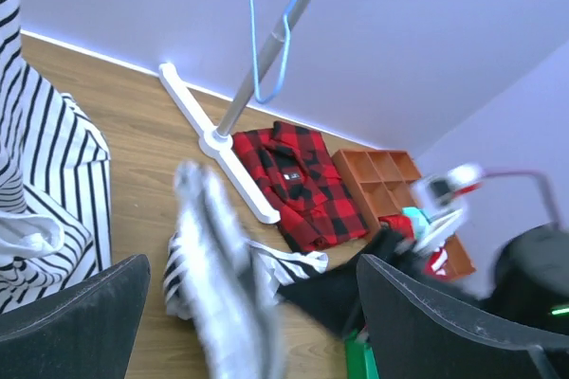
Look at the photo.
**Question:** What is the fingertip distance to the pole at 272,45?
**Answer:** 444 mm

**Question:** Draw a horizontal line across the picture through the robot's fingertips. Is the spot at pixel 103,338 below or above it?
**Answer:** below

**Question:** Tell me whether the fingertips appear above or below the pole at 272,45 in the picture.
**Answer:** below

